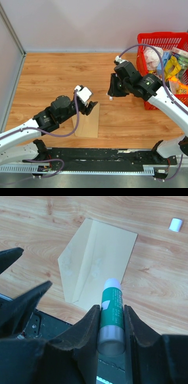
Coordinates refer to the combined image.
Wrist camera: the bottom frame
distance the envelope seen at (99, 259) to the small white cap seen at (175, 224) (inches) = 7.1
depth at the green glue stick seen at (112, 302) (inches) = 5.3
farther item, the small white cap seen at (175, 224) vs the point at (51, 240) = point at (51, 240)
depth of the point at (129, 286) (inches) = 15.4
depth at the point at (185, 280) (inches) = 13.3
the envelope seen at (99, 259) depth from viewpoint (inches) = 16.0
measured depth of the point at (143, 208) (inches) = 13.5
the point at (156, 219) distance to camera (inches) = 13.2
